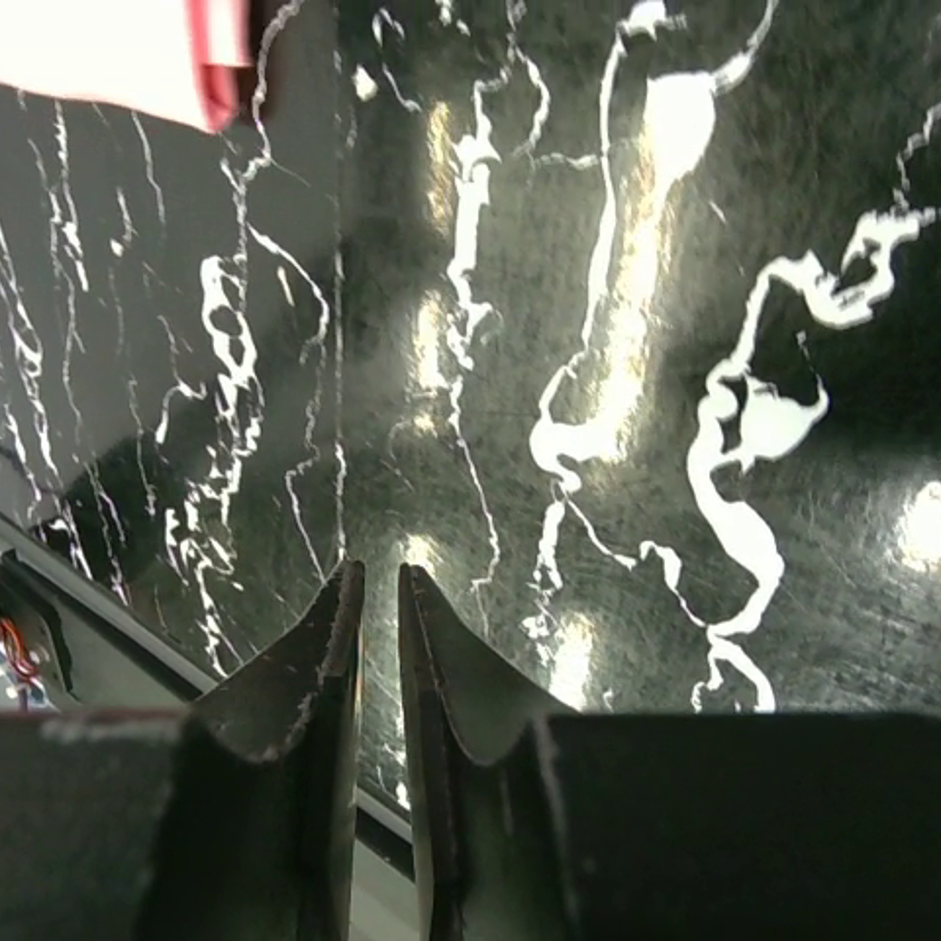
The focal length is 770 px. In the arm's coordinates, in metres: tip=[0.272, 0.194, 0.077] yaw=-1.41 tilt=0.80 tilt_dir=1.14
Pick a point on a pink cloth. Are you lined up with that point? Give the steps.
Pink cloth: at (155, 57)
Spot straight below the gripper: (554, 464)
Error right in the image ≈ -0.120 m
Error up in the image ≈ 0.096 m
Image right, in the arm's axes = (cos(yaw), sin(yaw)) = (cos(-1.41), sin(-1.41)) = (0.160, -0.987)
Image up, in the arm's axes = (-sin(yaw), cos(yaw)) = (0.987, 0.160)
Move = error right · image right + error up · image up = -0.120 · (0.160, -0.987) + 0.096 · (0.987, 0.160) = (0.076, 0.134) m
New position = tip + move = (0.272, 0.194) + (0.076, 0.134) = (0.348, 0.328) m
Length of the move = √(0.076² + 0.134²) = 0.154 m
Lined up (within 0.02 m)? 0.154 ≥ 0.02, so no
